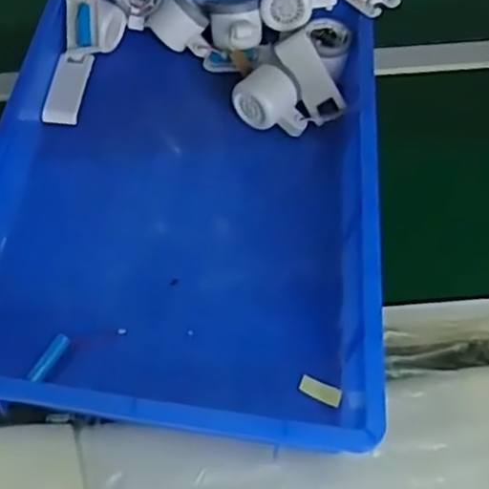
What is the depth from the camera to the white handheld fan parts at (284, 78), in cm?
76.4
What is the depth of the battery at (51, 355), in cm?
60.9
